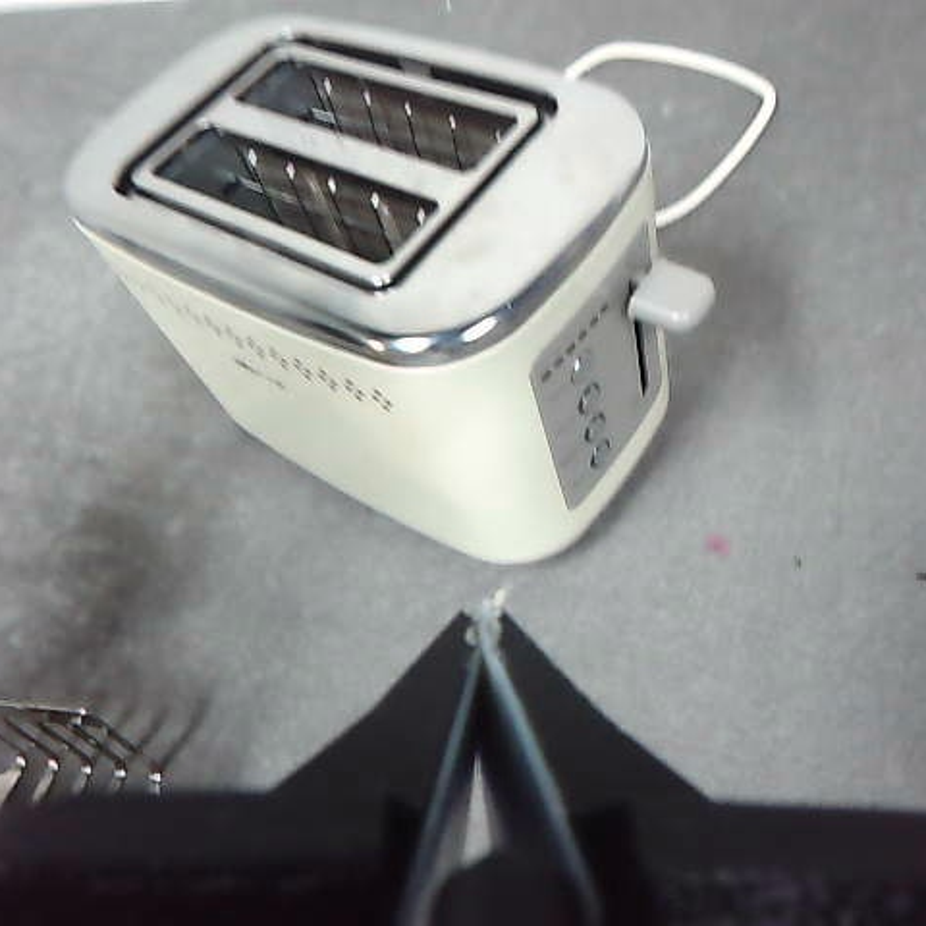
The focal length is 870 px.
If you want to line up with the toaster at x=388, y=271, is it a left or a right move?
left
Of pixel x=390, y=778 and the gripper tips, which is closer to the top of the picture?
the gripper tips
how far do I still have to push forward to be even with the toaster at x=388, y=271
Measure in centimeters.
20.0 cm
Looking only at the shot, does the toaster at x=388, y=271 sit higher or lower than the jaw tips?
higher
